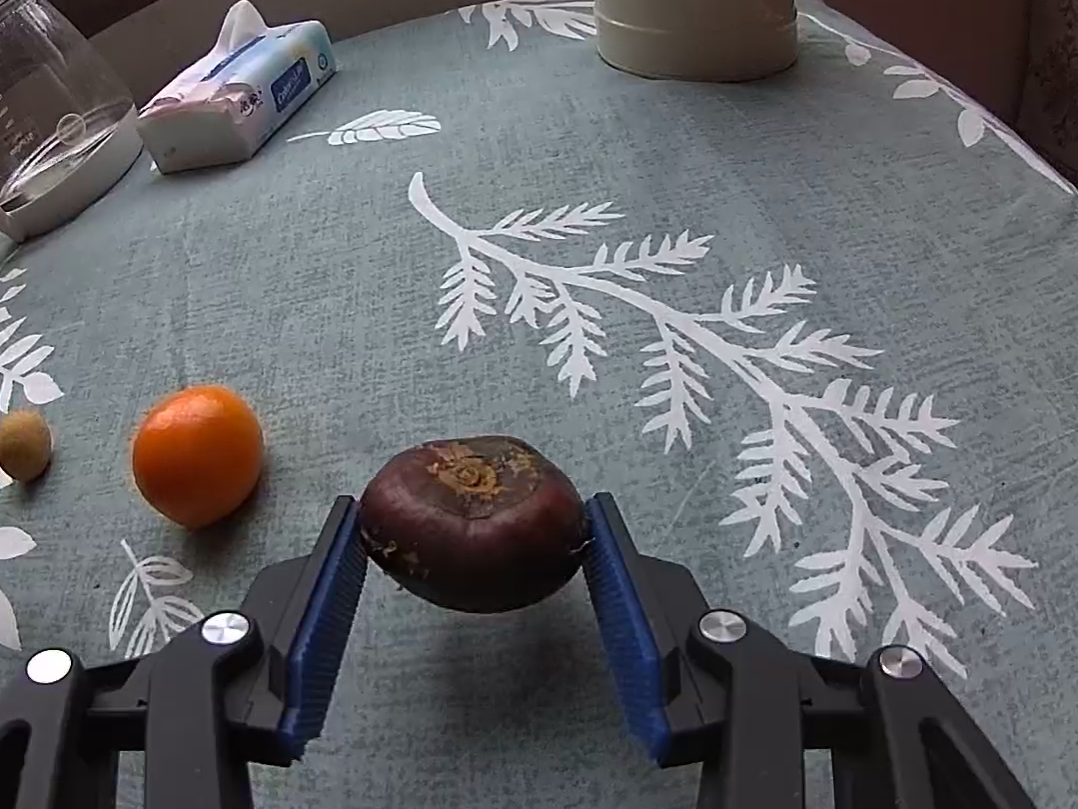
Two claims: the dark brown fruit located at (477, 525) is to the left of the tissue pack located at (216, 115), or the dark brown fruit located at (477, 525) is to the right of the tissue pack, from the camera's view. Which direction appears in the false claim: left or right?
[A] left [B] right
[A] left
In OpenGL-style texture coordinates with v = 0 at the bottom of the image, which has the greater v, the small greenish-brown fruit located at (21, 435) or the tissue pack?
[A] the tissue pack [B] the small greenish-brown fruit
[A] the tissue pack
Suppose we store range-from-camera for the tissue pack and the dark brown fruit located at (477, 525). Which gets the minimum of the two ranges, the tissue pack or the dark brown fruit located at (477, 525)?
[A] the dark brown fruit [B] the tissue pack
[A] the dark brown fruit
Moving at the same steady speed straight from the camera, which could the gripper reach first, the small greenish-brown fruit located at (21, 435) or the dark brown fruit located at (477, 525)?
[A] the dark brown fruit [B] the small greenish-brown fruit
[A] the dark brown fruit
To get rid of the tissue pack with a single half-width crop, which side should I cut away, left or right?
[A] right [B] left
[B] left
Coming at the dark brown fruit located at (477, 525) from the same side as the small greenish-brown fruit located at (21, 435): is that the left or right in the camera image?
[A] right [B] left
[B] left
